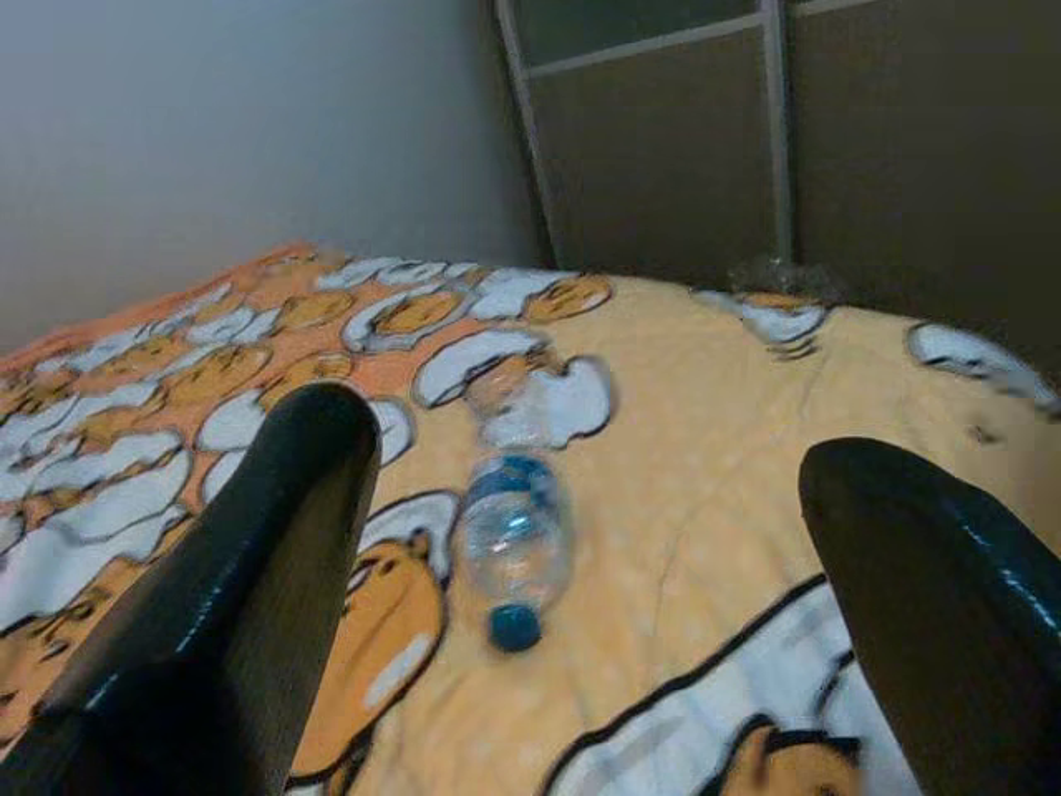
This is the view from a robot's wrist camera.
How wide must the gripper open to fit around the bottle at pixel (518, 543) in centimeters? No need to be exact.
Maybe 7 cm.
